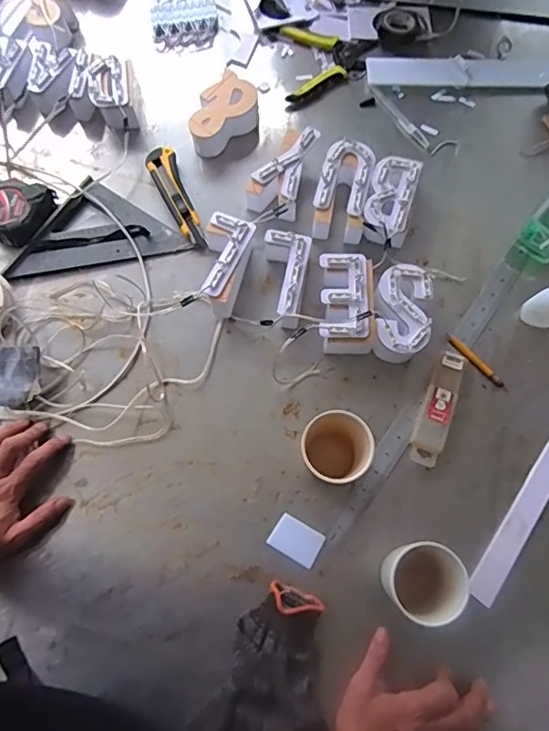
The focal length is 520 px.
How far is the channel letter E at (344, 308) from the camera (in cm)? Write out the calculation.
Edge pixels: (346, 253), (346, 355)
Real size parallel to the image plane: about 12.4 cm
Size in the image = 355 - 253 = 102 px
Distance from the camera = focal length * real size / size in the image = 520 * 12.4 / 102 = 63.2 cm
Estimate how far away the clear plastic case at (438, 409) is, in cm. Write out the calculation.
Edge pixels: (455, 352), (420, 464)
Real size parallel to the image plane: about 13.9 cm
Size in the image = sqrt((455 - 420)^2 + (464 - 352)^2) = 117 px
Distance from the camera = focal length * real size / size in the image = 520 * 13.9 / 117 = 61.8 cm
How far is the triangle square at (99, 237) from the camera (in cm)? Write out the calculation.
Edge pixels: (3, 274), (188, 242)
Real size parallel to the image plane: about 24.7 cm
Size in the image = sqrt((188 - 3)^2 + (274 - 242)^2) = 188 px
Distance from the camera = focal length * real size / size in the image = 520 * 24.7 / 188 = 68.3 cm
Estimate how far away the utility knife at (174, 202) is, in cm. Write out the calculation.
Edge pixels: (159, 146), (197, 248)
Real size parallel to the image plane: about 14.5 cm
Size in the image = sqrt((197 - 159)^2 + (248 - 146)^2) = 109 px
Distance from the camera = focal length * real size / size in the image = 520 * 14.5 / 109 = 69.2 cm
